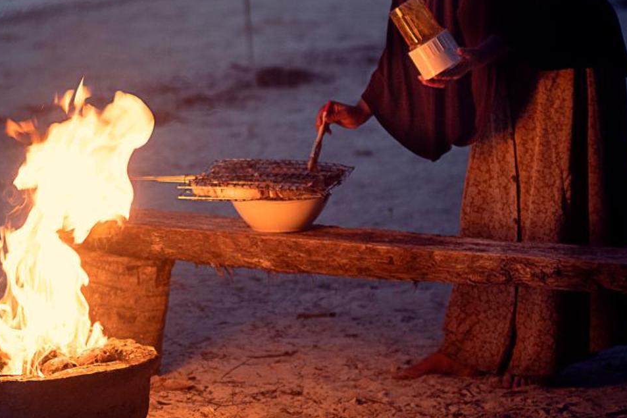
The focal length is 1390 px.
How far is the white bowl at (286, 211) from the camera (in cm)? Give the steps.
Endpoints: (232, 206), (328, 198)
Real span ~ 33.2 cm
Apparent span = sqrt((328 - 232)**2 + (206 - 198)**2) = 96 px
Depth = focal length * real span / apparent span = 1390 * 33.2 / 96 = 480.7 cm
